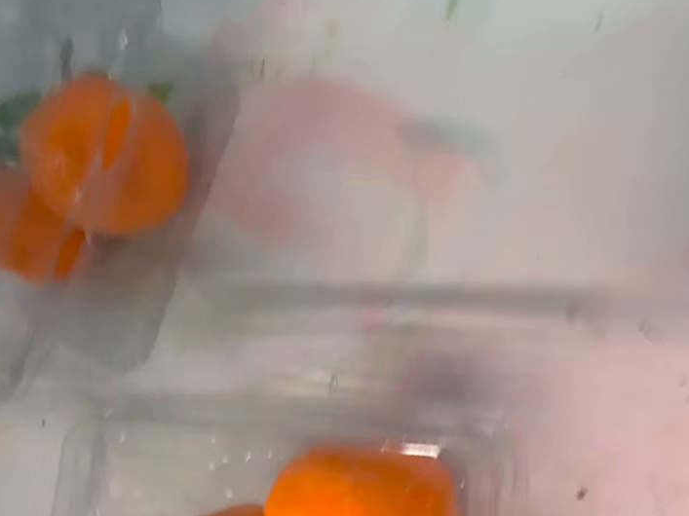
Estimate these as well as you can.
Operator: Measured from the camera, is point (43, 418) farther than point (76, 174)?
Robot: Yes.
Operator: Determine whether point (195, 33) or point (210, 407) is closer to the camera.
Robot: Point (210, 407).
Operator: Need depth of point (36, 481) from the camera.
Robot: 0.393 m.
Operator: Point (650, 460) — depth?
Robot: 0.214 m.
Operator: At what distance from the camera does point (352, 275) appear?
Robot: 0.316 m.
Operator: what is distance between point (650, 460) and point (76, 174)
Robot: 0.271 m.
